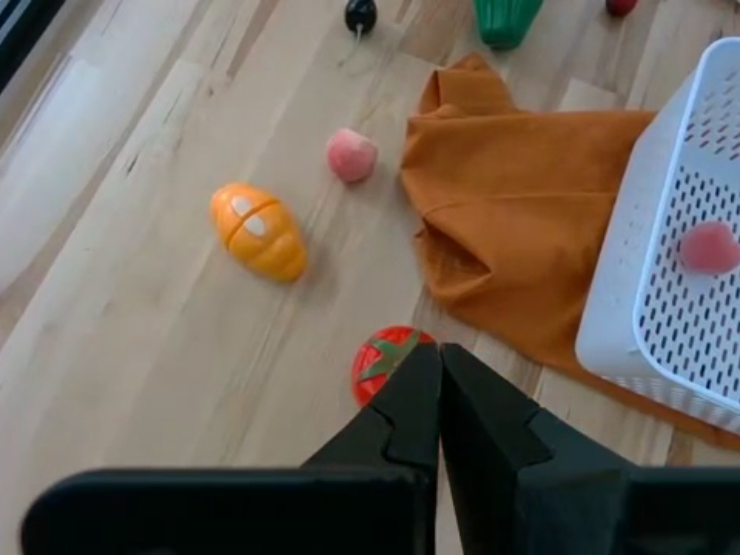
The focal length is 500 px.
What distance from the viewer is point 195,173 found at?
33.9 cm

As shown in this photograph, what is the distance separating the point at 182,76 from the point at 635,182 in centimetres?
30.9

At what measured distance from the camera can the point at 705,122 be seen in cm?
30.7

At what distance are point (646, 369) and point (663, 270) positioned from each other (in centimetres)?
11.9

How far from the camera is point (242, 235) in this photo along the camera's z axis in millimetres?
297

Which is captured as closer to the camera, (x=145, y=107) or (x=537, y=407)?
(x=537, y=407)

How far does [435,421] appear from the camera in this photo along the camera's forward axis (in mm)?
70

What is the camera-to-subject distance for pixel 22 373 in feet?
1.01

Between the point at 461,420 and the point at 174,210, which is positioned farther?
the point at 174,210

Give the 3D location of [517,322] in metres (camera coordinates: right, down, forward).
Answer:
(0.090, 0.028, 0.300)

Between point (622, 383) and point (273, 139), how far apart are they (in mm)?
269

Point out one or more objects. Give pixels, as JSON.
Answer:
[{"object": "tomato", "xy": [386, 359]}]

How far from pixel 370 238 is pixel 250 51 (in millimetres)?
165

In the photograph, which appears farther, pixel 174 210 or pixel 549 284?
pixel 174 210

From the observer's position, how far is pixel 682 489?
0.110 ft

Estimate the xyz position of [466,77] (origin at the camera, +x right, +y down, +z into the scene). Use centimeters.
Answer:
(6.6, -13.5, 33.5)

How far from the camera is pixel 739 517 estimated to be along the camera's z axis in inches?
1.34

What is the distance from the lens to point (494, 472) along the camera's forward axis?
0.212 ft
